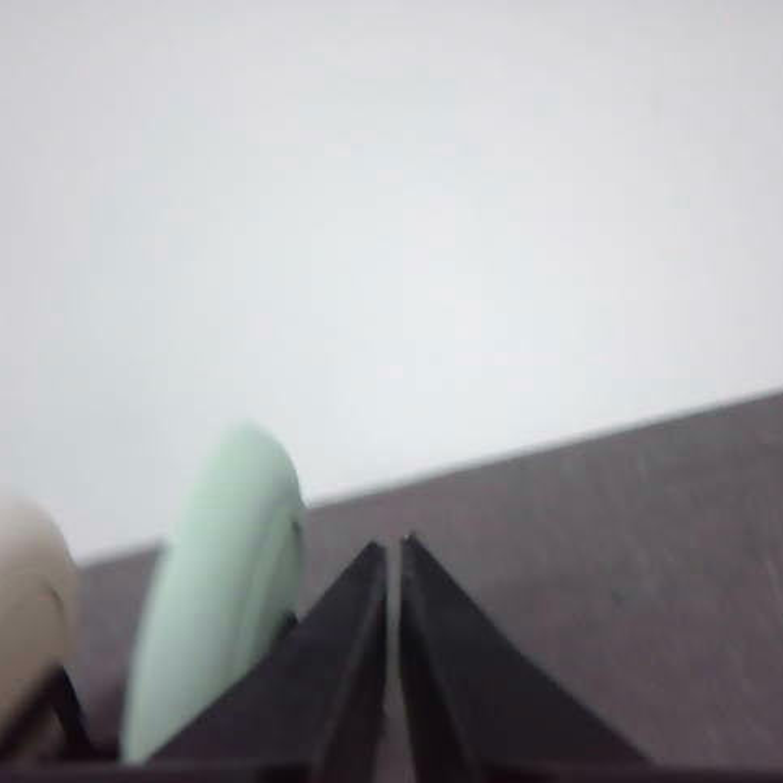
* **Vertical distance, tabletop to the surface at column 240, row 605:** 14 centimetres.
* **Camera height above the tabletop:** 26 centimetres.
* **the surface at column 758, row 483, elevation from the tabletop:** 0 centimetres.
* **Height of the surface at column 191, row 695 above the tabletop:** 12 centimetres.
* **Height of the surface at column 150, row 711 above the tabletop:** 12 centimetres.
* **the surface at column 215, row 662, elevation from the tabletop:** 13 centimetres.
